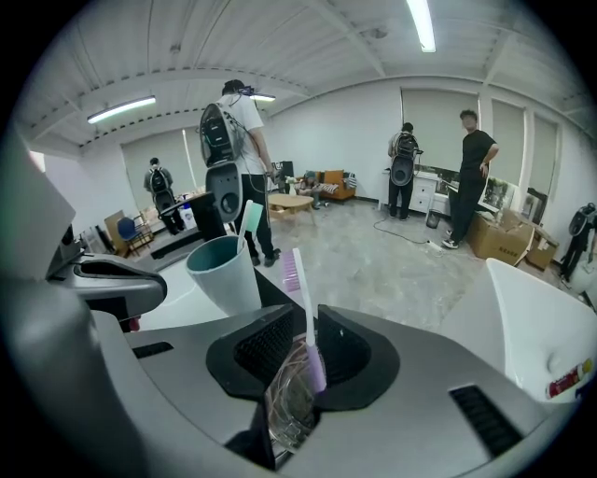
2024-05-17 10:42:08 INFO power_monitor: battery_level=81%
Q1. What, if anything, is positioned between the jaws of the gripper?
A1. A purple and white toothbrush and a clear, transparent object are between the jaws of the gripper.

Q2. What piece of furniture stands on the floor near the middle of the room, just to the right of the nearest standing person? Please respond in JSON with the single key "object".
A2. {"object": "low wooden table"}

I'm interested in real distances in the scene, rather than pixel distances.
Q3. how far away is the spot at column 398, row 226 from the spot at column 298, row 149
A3. about 3.41 metres

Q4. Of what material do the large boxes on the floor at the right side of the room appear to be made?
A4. Brown cardboard

Q5. What's the z-distance of the cup at column 224, row 275 from the camera?
A5. about 0.13 metres

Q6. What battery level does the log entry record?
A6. 81%

